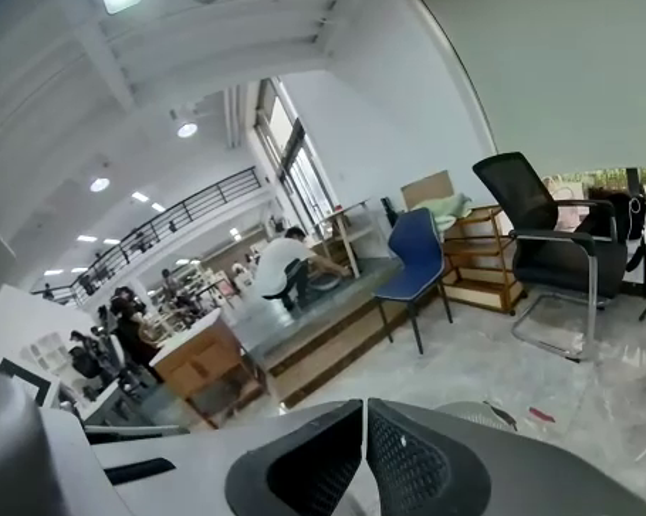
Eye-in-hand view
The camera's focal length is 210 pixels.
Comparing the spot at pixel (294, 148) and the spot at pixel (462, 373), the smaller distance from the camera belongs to the spot at pixel (462, 373).
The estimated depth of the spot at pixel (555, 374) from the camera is 0.51 meters.
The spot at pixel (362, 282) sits 2.16 meters from the camera.
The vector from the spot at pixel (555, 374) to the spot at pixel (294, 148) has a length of 5.22 meters.
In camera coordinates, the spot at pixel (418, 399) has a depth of 0.85 meters.
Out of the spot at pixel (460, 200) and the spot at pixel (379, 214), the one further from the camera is the spot at pixel (379, 214).
